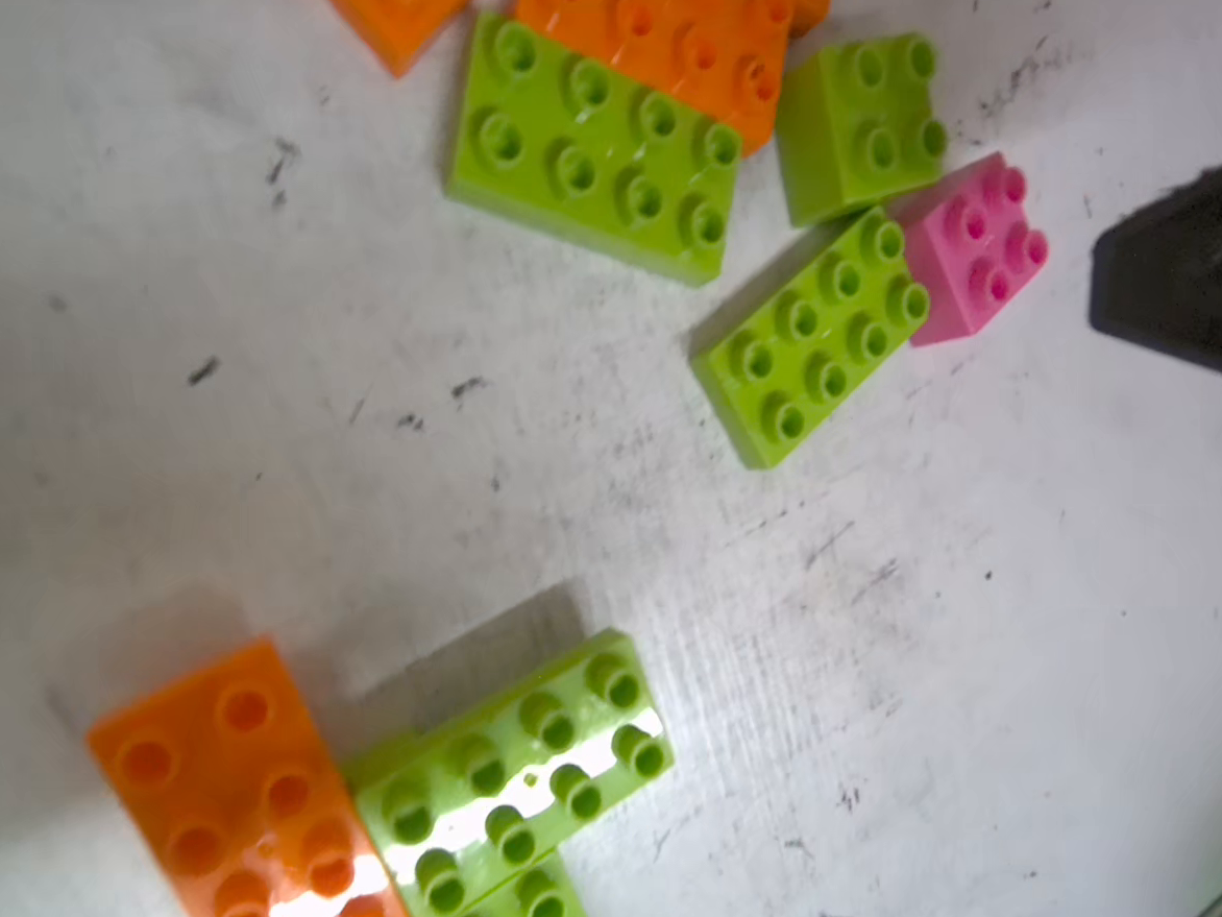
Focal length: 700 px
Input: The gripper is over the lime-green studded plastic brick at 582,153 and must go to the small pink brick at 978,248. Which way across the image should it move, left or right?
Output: right
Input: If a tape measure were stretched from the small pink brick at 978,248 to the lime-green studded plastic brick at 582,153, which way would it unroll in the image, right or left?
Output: left
